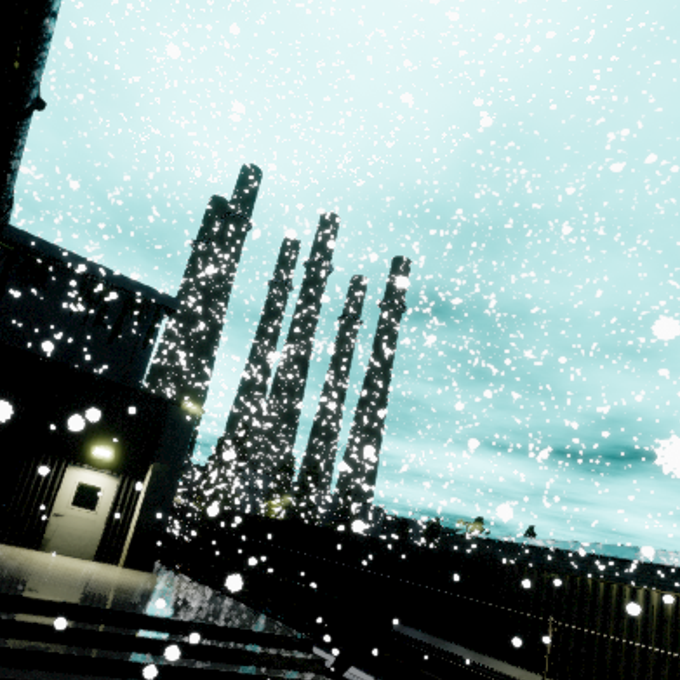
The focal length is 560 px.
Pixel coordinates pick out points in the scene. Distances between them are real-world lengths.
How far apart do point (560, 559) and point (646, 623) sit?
1556 inches

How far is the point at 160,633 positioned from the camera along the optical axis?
926 centimetres

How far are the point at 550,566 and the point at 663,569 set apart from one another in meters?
8.89

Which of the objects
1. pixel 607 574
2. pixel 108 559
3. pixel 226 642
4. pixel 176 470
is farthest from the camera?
pixel 607 574

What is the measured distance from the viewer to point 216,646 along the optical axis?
9452 millimetres

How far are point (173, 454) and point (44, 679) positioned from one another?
375 inches

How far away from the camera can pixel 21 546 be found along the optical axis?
13688mm

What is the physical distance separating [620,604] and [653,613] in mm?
668

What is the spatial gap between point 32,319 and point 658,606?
99.4 ft

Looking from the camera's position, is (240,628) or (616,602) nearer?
(240,628)

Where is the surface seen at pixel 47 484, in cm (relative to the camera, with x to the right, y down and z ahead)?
(-811, 403, 1437)

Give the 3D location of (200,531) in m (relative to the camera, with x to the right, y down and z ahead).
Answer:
(-7.95, 10.91, 29.90)

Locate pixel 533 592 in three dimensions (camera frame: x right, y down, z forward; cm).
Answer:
(472, 635, 1381)

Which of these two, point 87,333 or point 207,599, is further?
point 87,333

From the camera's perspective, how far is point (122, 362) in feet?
105

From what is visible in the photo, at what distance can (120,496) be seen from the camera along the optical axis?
50.8ft

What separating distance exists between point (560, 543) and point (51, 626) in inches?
2095

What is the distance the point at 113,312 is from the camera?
32.3 m

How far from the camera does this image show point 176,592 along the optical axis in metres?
12.9

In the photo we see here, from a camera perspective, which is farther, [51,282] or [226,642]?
[51,282]

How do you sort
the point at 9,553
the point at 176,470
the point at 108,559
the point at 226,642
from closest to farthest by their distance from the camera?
the point at 226,642 → the point at 9,553 → the point at 108,559 → the point at 176,470

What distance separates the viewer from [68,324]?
30.6 metres

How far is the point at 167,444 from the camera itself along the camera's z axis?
16.4 metres
